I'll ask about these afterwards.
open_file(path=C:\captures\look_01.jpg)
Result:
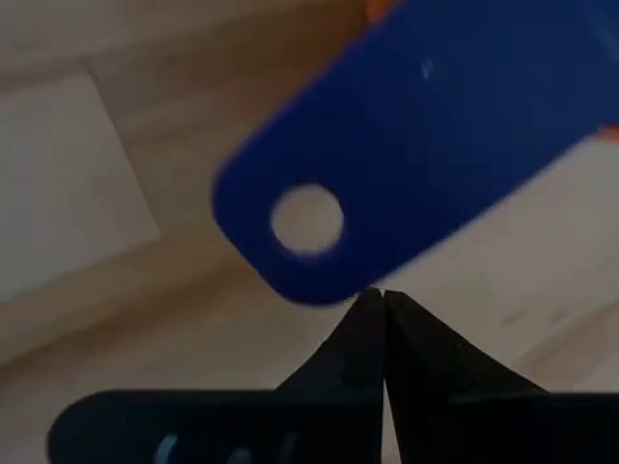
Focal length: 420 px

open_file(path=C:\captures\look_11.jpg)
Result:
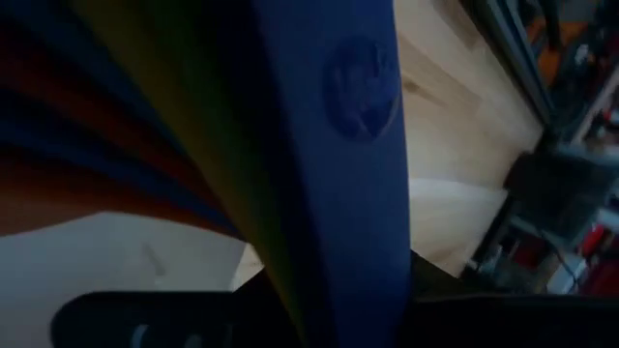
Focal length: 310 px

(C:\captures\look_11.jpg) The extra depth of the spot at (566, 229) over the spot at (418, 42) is 0.307 m.
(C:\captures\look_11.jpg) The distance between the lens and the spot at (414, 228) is 0.359 m.
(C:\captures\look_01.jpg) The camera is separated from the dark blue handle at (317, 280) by 0.068 m.
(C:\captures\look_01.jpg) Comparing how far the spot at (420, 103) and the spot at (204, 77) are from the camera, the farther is the spot at (204, 77).
